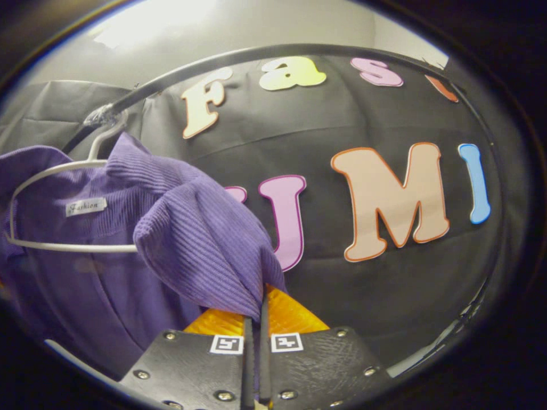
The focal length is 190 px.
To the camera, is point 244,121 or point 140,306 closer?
point 140,306

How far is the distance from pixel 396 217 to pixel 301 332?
0.41 meters

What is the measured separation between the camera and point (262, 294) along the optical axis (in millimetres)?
111

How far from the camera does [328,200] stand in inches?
16.61

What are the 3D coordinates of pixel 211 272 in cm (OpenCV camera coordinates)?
(-3.5, 4.4, 9.3)

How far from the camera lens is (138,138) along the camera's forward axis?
576 mm

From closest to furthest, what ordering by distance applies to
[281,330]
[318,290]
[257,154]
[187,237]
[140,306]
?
[281,330] → [187,237] → [140,306] → [318,290] → [257,154]

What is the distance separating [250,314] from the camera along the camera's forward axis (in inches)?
3.41

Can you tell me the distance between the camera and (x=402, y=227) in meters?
0.37

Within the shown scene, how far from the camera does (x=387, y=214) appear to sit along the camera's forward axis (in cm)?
37.5

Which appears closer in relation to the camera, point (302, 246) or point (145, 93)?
point (145, 93)

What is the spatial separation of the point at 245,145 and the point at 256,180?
0.418 feet

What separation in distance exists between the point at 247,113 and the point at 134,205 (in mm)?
502

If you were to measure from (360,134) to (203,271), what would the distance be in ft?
1.59

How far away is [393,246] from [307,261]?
0.754ft

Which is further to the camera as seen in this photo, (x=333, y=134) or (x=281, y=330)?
(x=333, y=134)

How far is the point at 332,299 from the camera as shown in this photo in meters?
0.41

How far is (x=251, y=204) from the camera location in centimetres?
48.2

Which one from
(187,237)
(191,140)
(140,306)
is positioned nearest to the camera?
(187,237)

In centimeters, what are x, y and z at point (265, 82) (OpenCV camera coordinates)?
(-1.2, -50.0, 51.8)

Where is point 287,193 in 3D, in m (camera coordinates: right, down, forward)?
(0.035, -0.033, 0.449)

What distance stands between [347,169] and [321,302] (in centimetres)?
38.8

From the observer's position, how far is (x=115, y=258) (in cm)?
11.9
